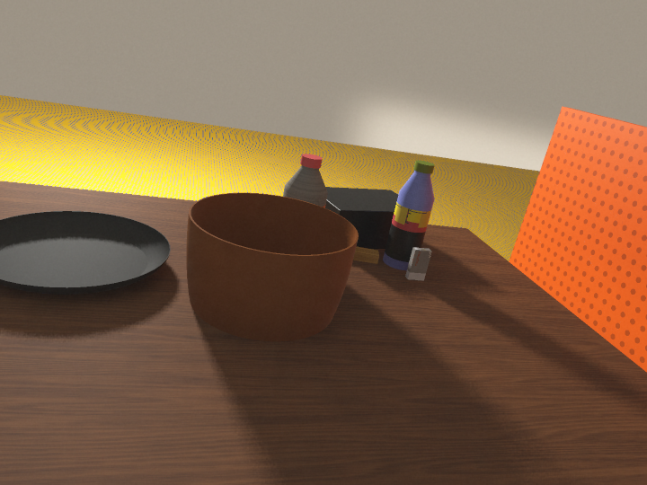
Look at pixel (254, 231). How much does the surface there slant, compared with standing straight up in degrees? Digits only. 4
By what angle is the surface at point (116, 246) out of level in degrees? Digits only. 0
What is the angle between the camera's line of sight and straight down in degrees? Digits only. 69
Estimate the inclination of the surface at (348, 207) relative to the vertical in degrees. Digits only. 88
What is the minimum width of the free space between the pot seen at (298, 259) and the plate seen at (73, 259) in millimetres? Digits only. 36
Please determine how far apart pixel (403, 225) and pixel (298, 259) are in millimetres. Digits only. 319
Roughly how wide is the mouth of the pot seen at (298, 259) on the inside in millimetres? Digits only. 197
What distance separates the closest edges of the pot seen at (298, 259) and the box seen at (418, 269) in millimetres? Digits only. 154
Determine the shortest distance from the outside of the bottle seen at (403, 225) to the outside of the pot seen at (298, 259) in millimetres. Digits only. 161
